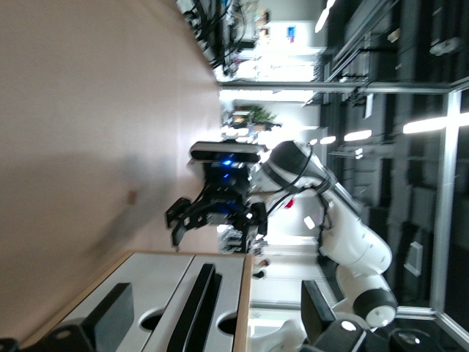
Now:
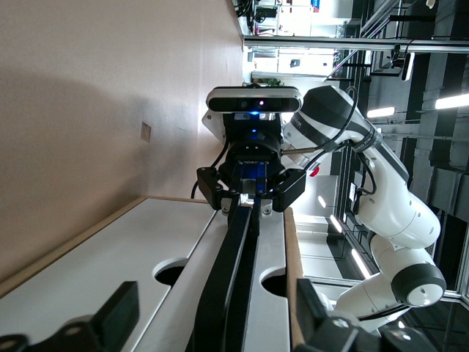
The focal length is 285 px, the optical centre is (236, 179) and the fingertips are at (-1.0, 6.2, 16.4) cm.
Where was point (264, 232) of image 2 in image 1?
[226, 281]
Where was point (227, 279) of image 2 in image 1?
[189, 322]
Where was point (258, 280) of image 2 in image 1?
[215, 323]
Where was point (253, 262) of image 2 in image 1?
[213, 308]
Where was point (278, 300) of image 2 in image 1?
[226, 339]
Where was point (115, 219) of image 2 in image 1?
[108, 276]
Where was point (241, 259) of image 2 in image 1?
[201, 307]
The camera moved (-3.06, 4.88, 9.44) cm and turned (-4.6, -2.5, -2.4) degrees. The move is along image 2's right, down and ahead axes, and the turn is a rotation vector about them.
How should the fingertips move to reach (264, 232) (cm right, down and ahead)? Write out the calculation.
Same point in image 1: (226, 281)
Lens distortion: small
Corrected for the turn = (226, 281) rotated by (4.6, 2.5, 2.4) degrees = (235, 256)
Shift in x = 235 − 264 = -29 px
Pixels from centre = 235 − 236 = -1 px
Depth = (focal length × move right − pixels from centre × move ahead) ÷ shift = (285 × (-3.06) − (-1) × 9.44) ÷ (-29) = (-872.1 − (-9.44)) ÷ (-29) = -862.66 ÷ (-29) = 29.7 cm
Right of the camera = (x − centre x) × depth ÷ focal length = (264 − 236) × 29.7 ÷ 285 = 2.9 cm
Down from the camera = (y − centre y) × depth ÷ focal length = (232 − 179) × 29.7 ÷ 285 = 5.5 cm
From the fingertips = (right, down, depth) − fingertips = (2.9, 5.5, 29.7) − (-1.0, 6.2, 16.4) = (3.9, -0.7, 13.3) cm
If I closed now, would that point be between the fingertips? no
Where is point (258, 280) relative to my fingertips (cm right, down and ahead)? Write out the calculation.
Same point in image 1: (215, 323)
Lens distortion: small
Corrected for the turn = (215, 323) rotated by (4.6, 2.5, 2.4) degrees = (223, 294)
Shift in x = 223 − 258 = -35 px
Pixels from centre = 223 − 236 = -13 px
Depth = (focal length × move right − pixels from centre × move ahead) ÷ shift = (285 × (-3.06) − (-13) × 9.44) ÷ (-35) = (-872.1 − (-122.72)) ÷ (-35) = -749.38 ÷ (-35) = 21.4 cm
Right of the camera = (x − centre x) × depth ÷ focal length = (258 − 236) × 21.4 ÷ 285 = 1.7 cm
Down from the camera = (y − centre y) × depth ÷ focal length = (280 − 179) × 21.4 ÷ 285 = 7.6 cm
From the fingertips = (right, down, depth) − fingertips = (1.7, 7.6, 21.4) − (-1.0, 6.2, 16.4) = (2.7, 1.4, 5.0) cm
If I closed now, would that point be between the fingertips? no
